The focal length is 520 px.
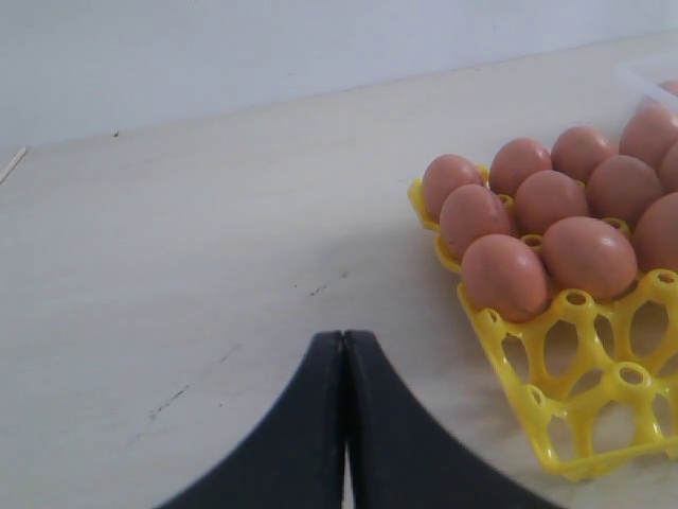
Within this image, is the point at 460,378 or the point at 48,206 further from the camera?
the point at 48,206

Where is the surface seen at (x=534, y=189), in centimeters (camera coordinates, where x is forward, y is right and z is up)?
(31.0, 11.7, 2.5)

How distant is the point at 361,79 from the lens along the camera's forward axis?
0.667m

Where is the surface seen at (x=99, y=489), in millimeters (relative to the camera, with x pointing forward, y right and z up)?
(276, -125, -135)

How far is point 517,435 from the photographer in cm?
26.7

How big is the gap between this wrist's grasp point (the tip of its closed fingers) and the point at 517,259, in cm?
17.2

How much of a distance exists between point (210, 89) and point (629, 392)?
559 millimetres

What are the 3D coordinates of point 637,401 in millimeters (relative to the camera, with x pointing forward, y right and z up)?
(235, 134, -76)

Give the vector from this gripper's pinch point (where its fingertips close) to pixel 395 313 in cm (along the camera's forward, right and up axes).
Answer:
(22.3, 3.7, -2.2)

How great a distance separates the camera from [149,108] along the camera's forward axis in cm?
65.2

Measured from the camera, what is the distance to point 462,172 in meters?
0.337

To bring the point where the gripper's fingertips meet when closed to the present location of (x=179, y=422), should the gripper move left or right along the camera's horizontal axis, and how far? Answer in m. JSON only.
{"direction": "left", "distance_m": 0.093}

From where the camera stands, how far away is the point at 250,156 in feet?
1.838

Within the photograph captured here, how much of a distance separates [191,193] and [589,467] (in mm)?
405

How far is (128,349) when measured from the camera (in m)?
0.354

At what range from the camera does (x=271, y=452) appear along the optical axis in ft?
0.236

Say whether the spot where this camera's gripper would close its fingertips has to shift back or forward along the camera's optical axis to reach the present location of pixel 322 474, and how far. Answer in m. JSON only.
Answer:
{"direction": "back", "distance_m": 0.052}

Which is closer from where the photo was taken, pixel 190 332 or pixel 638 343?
pixel 638 343

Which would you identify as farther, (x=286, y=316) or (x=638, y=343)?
(x=286, y=316)

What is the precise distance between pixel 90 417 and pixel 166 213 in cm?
21.6

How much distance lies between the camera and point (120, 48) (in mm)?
599

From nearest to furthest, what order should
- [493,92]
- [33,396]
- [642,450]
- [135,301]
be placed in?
[642,450] → [33,396] → [135,301] → [493,92]

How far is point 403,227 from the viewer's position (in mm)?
416

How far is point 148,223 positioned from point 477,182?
0.300 meters

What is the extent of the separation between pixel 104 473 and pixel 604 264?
282mm

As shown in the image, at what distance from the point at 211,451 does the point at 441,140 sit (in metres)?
0.368

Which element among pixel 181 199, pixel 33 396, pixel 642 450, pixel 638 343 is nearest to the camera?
pixel 642 450
